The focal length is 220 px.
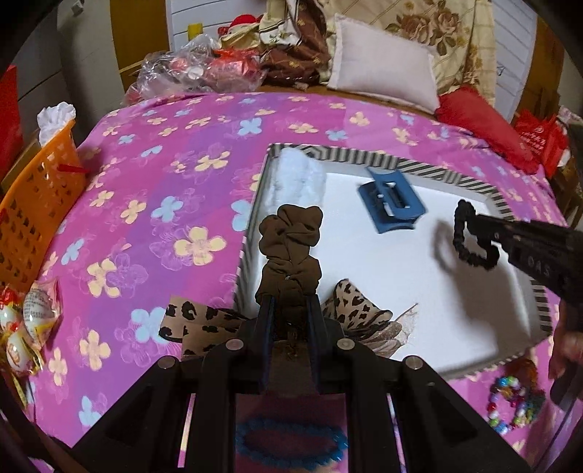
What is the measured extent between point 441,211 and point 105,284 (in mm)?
379

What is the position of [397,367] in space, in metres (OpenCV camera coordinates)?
(0.039, 0.046, 0.067)

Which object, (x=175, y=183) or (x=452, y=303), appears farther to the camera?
(x=175, y=183)

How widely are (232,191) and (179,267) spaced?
0.101 meters

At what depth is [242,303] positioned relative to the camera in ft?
0.456

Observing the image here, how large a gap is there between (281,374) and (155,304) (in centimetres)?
11.8

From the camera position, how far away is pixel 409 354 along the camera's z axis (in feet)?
0.462

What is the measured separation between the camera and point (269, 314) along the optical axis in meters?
0.101

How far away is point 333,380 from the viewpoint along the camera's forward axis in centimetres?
6.5

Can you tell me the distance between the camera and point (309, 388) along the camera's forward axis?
4.63 inches

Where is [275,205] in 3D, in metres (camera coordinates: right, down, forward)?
(-0.013, -0.030, 0.173)

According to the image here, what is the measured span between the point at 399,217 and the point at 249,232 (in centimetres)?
13.3

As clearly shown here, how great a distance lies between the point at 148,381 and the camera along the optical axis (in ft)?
0.172

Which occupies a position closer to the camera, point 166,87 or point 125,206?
point 125,206

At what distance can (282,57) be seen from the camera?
510 millimetres

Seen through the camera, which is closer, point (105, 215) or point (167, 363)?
point (167, 363)

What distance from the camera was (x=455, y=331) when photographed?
14.8 cm
